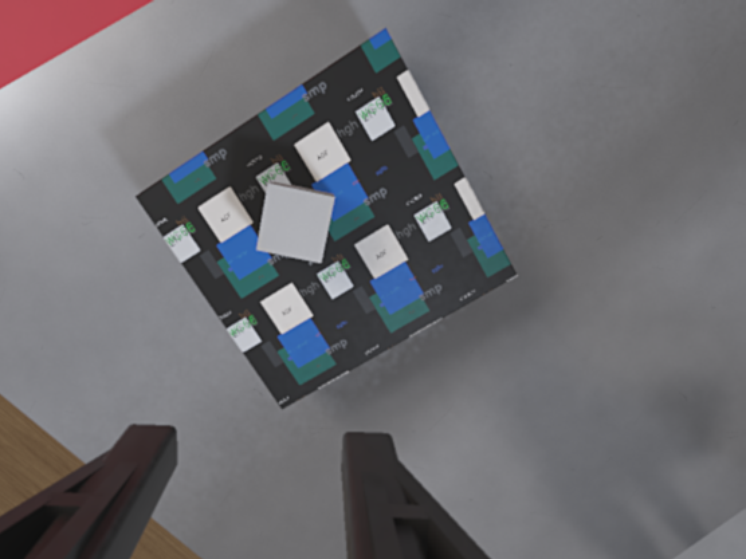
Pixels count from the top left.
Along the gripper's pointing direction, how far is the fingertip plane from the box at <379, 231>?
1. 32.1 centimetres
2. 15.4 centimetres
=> 2
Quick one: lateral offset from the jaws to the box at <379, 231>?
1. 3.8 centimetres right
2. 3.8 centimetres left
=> 1
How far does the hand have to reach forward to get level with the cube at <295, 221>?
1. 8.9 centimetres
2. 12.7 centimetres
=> 2
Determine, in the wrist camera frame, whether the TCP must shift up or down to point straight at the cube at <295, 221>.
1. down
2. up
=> 2
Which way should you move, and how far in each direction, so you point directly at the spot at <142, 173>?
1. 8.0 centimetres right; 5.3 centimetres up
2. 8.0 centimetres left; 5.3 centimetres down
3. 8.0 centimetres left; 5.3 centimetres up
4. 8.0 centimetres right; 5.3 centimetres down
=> 3
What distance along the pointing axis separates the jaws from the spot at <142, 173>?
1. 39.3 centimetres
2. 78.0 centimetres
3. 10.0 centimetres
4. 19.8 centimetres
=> 4
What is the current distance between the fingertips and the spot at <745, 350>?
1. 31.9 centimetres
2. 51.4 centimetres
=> 1
